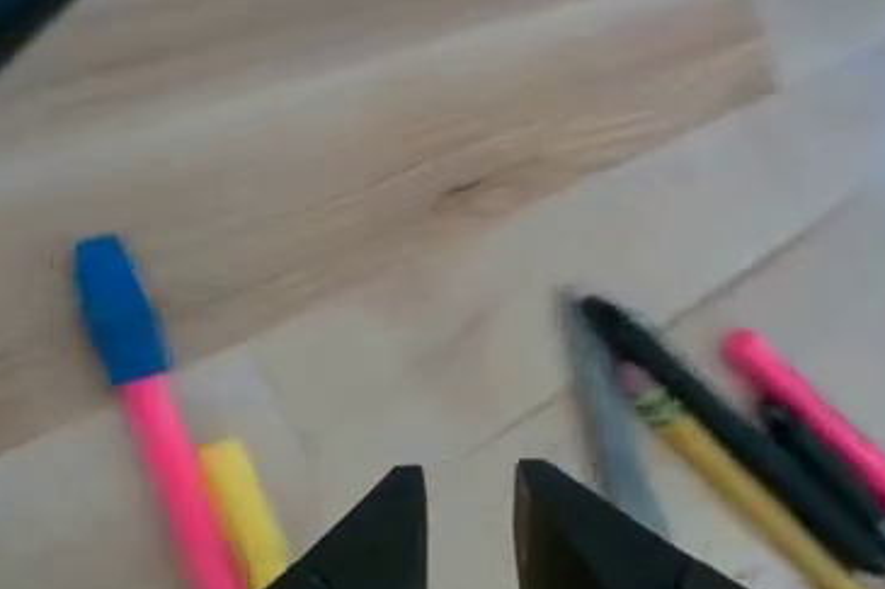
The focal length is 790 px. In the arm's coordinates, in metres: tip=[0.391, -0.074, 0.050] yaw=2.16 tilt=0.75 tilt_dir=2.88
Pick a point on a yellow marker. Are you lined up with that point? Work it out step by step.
Yellow marker: pixel (246, 510)
Going straight down, the gripper lands at: (300, 488)
Offset right in the picture ≈ -0.014 m
Offset up in the picture ≈ -0.003 m
Picture right, in the arm's axes = (cos(yaw), sin(yaw)) = (cos(2.16), sin(2.16)) = (-0.556, 0.831)
Picture up, in the arm's axes = (-sin(yaw), cos(yaw)) = (-0.831, -0.556)
Move = offset right * picture right + offset up * picture up = -0.014 * (-0.556, 0.831) + (-0.003) * (-0.831, -0.556) = (0.010, -0.010) m
New position = tip + move = (0.391, -0.074) + (0.010, -0.010) = (0.401, -0.084) m
Distance to move = sqrt(0.010^2 + (-0.010)^2) = 0.014 m
Lined up (within 0.02 m)? 0.014 < 0.02, so yes
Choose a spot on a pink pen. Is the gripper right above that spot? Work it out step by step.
Pink pen: pixel (149, 439)
Going straight down, the gripper lands at: (300, 488)
Offset right in the picture ≈ -0.031 m
Offset up in the picture ≈ 0.010 m
Picture right, in the arm's axes = (cos(yaw), sin(yaw)) = (cos(2.16), sin(2.16)) = (-0.556, 0.831)
Picture up, in the arm's axes = (-sin(yaw), cos(yaw)) = (-0.831, -0.556)
Move = offset right * picture right + offset up * picture up = -0.031 * (-0.556, 0.831) + 0.010 * (-0.831, -0.556) = (0.009, -0.031) m
New position = tip + move = (0.391, -0.074) + (0.009, -0.031) = (0.400, -0.105) m
Distance to move = sqrt(0.009^2 + (-0.031)^2) = 0.032 m
Lined up (within 0.02 m)? 0.032 >= 0.02, so no
